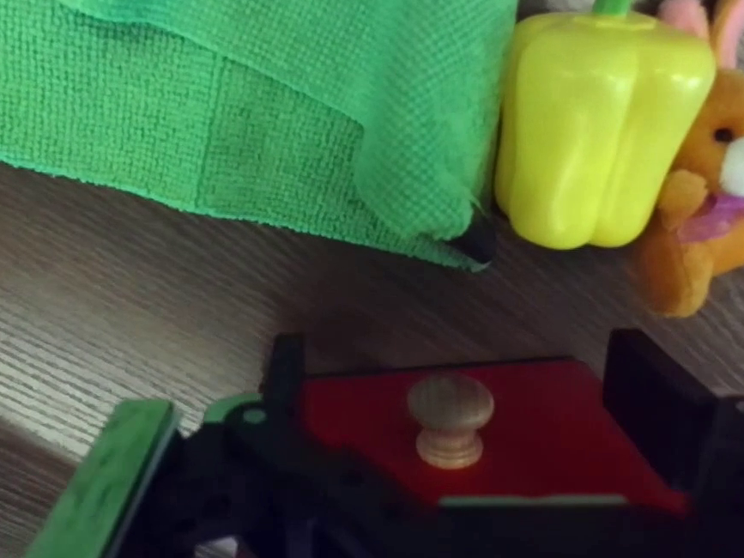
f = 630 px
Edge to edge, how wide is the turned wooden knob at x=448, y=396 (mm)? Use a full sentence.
The turned wooden knob at x=448, y=396 is roughly 16 millimeters across.
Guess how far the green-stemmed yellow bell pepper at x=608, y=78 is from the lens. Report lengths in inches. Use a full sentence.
Along the camera's viewing axis, the green-stemmed yellow bell pepper at x=608, y=78 is 5.3 inches out.
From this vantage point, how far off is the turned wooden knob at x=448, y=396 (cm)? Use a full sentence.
Relative to the camera, the turned wooden knob at x=448, y=396 sits at a depth of 14.9 centimeters.
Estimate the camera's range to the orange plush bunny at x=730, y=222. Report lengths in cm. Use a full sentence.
From the viewpoint of this photo, the orange plush bunny at x=730, y=222 is 16.4 centimeters away.
